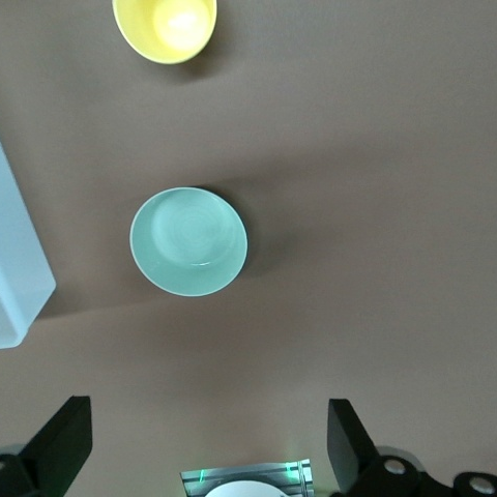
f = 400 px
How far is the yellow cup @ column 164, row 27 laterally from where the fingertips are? Left by 5.7 cm
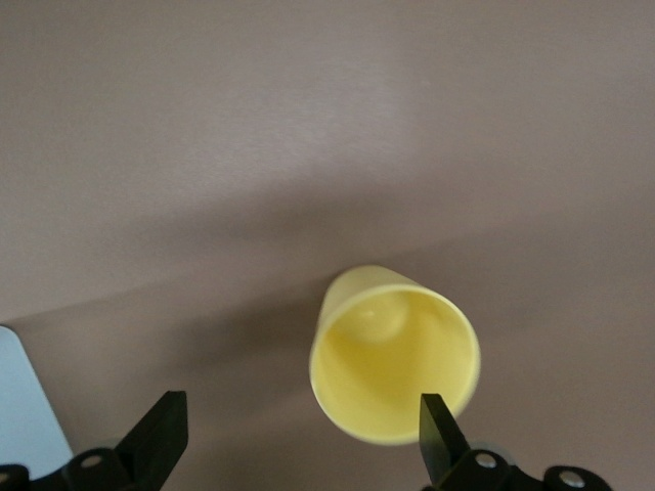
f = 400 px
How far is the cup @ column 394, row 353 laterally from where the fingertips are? Right by 5.0 cm
